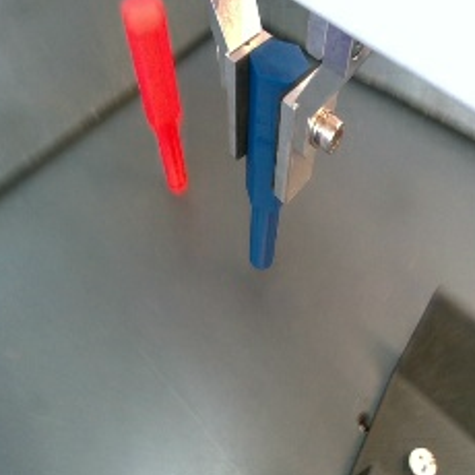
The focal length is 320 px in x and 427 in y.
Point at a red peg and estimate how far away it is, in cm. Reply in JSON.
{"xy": [145, 17], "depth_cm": 16.8}
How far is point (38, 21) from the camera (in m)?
0.255
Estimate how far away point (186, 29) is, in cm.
33.1
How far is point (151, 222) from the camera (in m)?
0.232
